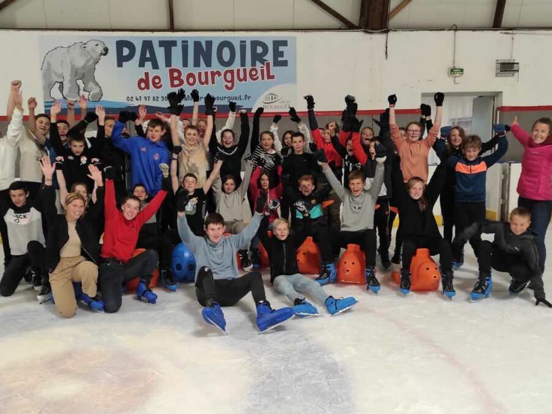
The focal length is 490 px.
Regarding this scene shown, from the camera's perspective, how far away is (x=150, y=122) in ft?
13.6

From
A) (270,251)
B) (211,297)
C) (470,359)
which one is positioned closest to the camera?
(470,359)

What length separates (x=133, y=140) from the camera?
13.6ft

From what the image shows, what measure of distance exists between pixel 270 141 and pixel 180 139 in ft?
2.87

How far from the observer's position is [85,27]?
615 centimetres

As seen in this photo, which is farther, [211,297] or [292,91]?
[292,91]

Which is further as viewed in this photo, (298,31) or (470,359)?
(298,31)

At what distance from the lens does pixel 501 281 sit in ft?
13.0

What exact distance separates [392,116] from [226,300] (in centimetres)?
218

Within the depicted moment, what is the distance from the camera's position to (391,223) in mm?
4651

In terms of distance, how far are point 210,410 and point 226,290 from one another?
122 cm

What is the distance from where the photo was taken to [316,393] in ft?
7.52

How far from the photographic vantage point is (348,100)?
4.40 metres

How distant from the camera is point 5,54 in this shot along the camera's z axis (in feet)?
19.4

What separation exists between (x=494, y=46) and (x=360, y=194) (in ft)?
13.7

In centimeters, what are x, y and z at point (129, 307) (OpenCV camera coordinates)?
(-106, 72, 348)

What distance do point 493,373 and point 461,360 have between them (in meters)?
0.18

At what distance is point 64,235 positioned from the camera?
3.37 metres

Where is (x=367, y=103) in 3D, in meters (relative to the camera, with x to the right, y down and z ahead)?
(1.25, -1.41, 6.68)

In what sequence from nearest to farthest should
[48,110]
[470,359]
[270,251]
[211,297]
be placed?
[470,359], [211,297], [270,251], [48,110]

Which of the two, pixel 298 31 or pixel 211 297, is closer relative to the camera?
pixel 211 297

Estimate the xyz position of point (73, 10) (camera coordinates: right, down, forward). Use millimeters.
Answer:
(-2565, -2491, 6088)

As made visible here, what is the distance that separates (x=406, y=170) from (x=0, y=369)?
3363mm
